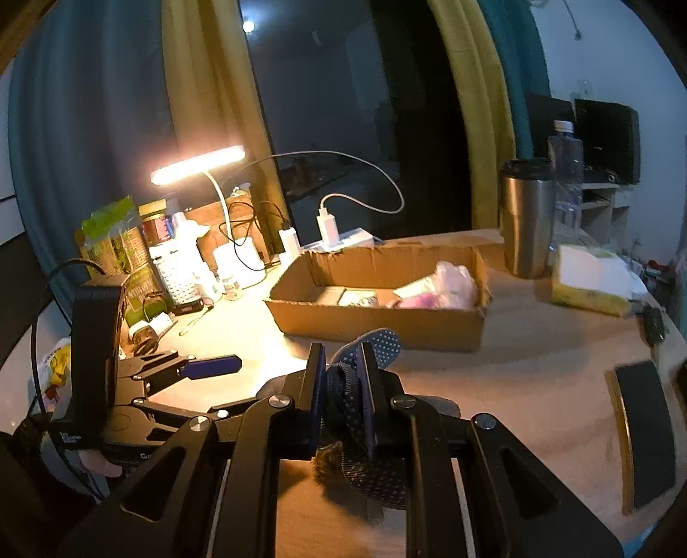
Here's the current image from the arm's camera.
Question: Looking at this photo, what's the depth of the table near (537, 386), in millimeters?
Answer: about 187 millimeters

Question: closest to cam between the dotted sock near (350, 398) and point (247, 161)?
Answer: the dotted sock near (350, 398)

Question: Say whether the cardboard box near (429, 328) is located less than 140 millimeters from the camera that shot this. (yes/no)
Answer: no

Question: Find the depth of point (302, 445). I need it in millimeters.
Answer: about 65 millimeters

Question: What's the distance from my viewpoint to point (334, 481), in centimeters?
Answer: about 17.1 centimeters

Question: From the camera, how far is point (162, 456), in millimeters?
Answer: about 48 millimeters

